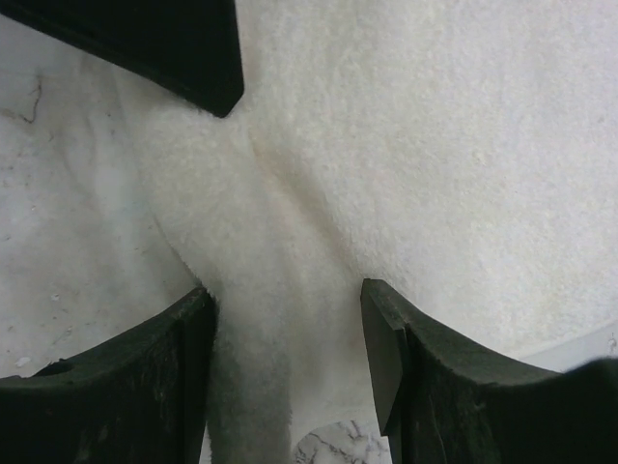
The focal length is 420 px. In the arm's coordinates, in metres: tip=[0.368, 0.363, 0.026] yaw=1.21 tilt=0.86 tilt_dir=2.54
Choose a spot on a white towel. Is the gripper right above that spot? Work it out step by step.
White towel: at (459, 152)
Going straight down, the gripper lands at: (292, 285)
Gap right in the picture ≈ 0.067 m
Gap up in the picture ≈ 0.051 m
Picture right, in the arm's axes = (cos(yaw), sin(yaw)) = (cos(1.21), sin(1.21)) = (0.353, 0.936)
Picture up, in the arm's axes = (-sin(yaw), cos(yaw)) = (-0.936, 0.353)
Move = gap right × picture right + gap up × picture up = 0.067 × (0.353, 0.936) + 0.051 × (-0.936, 0.353) = (-0.024, 0.081) m
Target = tip + move = (0.368, 0.363) + (-0.024, 0.081) = (0.344, 0.444) m
Length of the move = √((-0.024)² + 0.081²) = 0.084 m
Lined up (within 0.02 m)? 0.084 ≥ 0.02, so no
